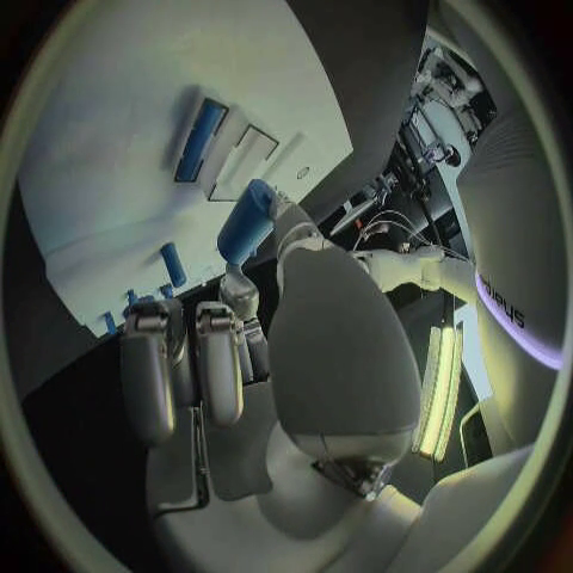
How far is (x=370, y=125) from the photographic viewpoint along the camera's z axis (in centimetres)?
18.9

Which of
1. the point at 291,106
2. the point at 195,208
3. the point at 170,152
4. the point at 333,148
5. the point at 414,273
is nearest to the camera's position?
the point at 170,152

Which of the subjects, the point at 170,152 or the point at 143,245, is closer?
the point at 170,152

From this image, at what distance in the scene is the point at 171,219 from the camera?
132 millimetres

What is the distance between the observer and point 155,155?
74 millimetres

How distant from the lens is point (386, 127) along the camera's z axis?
213mm

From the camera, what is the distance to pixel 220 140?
8.7cm

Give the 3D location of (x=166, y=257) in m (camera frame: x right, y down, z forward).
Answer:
(-0.118, -0.024, 0.138)

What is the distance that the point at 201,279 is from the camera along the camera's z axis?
0.336 metres

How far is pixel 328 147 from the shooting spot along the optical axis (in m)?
0.192

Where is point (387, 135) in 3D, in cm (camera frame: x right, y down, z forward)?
(22.9, -26.5, 24.7)

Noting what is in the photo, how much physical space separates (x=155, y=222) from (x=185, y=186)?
0.041 m

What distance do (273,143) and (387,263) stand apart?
43.5 cm

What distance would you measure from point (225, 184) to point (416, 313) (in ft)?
9.970

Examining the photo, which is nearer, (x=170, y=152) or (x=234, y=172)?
(x=170, y=152)

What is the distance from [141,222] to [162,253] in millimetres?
38

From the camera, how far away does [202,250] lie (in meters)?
0.229

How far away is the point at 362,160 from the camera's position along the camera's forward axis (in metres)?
0.307

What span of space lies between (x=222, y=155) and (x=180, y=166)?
0.031m

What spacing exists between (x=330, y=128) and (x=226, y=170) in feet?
0.460

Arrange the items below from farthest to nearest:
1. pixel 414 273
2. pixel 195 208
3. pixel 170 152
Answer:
pixel 414 273 > pixel 195 208 > pixel 170 152

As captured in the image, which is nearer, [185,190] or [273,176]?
[185,190]

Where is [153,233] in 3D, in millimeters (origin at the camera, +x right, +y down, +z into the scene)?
(-129, -43, 127)
